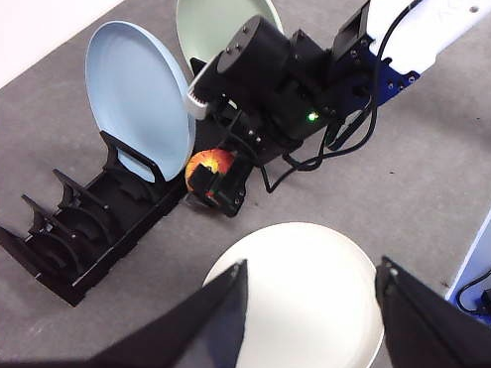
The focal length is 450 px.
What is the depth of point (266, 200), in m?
0.588
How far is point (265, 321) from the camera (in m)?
0.488
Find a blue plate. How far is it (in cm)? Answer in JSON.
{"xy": [134, 79], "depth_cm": 56.2}
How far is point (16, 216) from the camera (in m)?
0.607
